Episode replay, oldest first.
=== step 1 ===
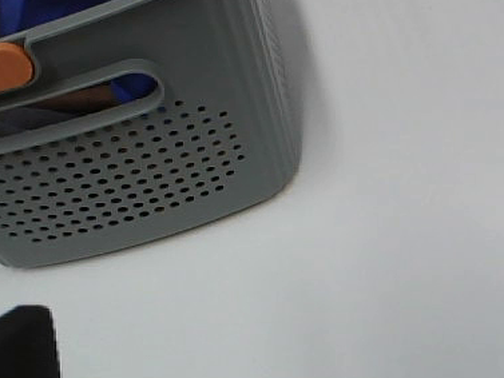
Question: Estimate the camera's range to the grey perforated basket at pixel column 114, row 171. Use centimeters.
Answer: The grey perforated basket at pixel column 114, row 171 has a depth from the camera of 39.7 centimetres.

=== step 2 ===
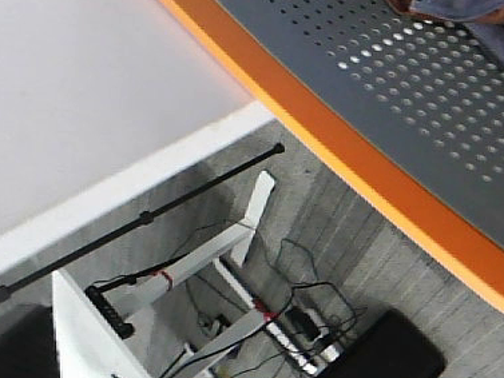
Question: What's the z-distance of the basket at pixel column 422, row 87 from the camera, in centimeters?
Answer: The camera is separated from the basket at pixel column 422, row 87 by 37.3 centimetres.

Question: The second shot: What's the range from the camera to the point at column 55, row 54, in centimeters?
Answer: Along the camera's viewing axis, the point at column 55, row 54 is 35.3 centimetres out.

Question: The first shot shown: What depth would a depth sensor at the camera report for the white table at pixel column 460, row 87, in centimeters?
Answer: The white table at pixel column 460, row 87 has a depth from the camera of 49.1 centimetres.

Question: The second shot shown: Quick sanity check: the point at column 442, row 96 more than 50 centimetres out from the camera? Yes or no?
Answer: No

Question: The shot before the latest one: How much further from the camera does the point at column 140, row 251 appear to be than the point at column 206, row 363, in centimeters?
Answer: From the camera, the point at column 140, row 251 is more distant than the point at column 206, row 363 by 6.6 centimetres.

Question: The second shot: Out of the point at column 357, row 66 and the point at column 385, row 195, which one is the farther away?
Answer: Of the point at column 357, row 66 and the point at column 385, row 195, the one with the larger depth is the point at column 357, row 66.

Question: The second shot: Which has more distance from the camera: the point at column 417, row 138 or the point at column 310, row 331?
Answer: Of the point at column 310, row 331 and the point at column 417, row 138, the more remote from the camera is the point at column 310, row 331.

